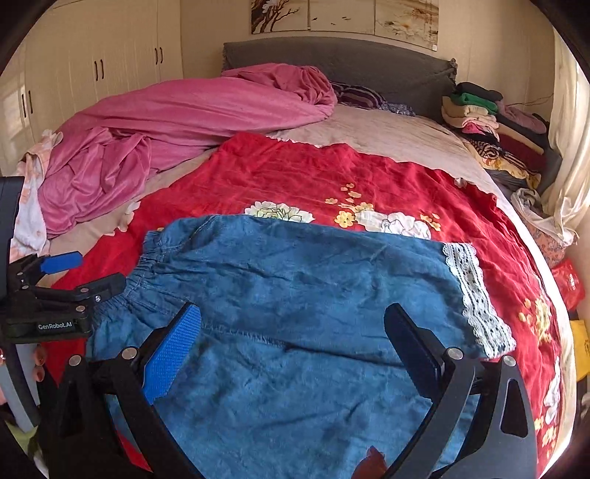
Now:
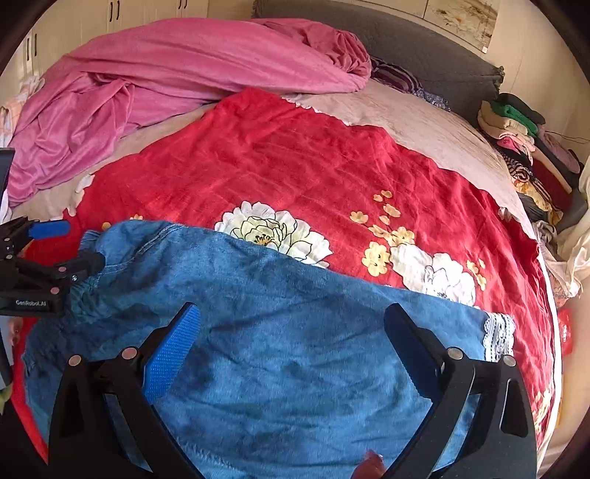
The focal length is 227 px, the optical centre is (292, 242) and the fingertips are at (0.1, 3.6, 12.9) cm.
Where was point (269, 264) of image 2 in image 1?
[277, 225]
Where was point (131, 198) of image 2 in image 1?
[177, 210]
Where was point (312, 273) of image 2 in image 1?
[303, 225]
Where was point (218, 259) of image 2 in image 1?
[248, 227]
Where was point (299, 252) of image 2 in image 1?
[294, 220]
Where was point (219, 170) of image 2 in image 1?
[234, 189]
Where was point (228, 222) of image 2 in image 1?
[248, 213]
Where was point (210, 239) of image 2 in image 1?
[241, 218]
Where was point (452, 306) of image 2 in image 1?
[407, 238]
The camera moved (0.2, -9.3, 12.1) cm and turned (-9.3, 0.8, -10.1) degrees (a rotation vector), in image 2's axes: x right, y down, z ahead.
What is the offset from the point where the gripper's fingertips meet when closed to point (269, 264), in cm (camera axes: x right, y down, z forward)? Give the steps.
Same point in image 1: (277, 225)
Lens distortion: small
Corrected for the turn = (277, 225) rotated by (9.3, -0.8, 10.1) degrees = (280, 185)
Disparity in y = 185 − 264 = -79 px
Pixels from centre = 185 − 242 = -57 px
Depth = (focal length × move down − pixels from centre × move ahead) ÷ disparity = (227 × (-9.3) − (-57) × 12.1) ÷ (-79) = (-2111.1 − (-689.7)) ÷ (-79) = -1421.4 ÷ (-79) = 18.0 cm
Right of the camera = (x − centre x) × depth ÷ focal length = (269 − 292) × 18.0 ÷ 227 = -1.8 cm
Down from the camera = (y − centre y) × depth ÷ focal length = (264 − 242) × 18.0 ÷ 227 = 1.7 cm
From the fingertips = (right, down, depth) − fingertips = (-1.8, 1.7, 18.0) − (0.1, 3.6, 12.9) = (-1.9, -1.9, 5.1) cm
Between the fingers? no
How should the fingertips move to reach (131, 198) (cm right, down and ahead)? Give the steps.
Same point in image 1: (177, 210)
Lens distortion: too large to triangulate
Depth ≈ 20.8 cm
Right of the camera ≈ -18.6 cm
Down from the camera ≈ -5.0 cm
From the fingertips = (right, down, depth) − fingertips = (-18.6, -5.0, 20.8) − (0.1, 3.6, 12.9) = (-18.7, -8.6, 7.9) cm
Between the fingers? no
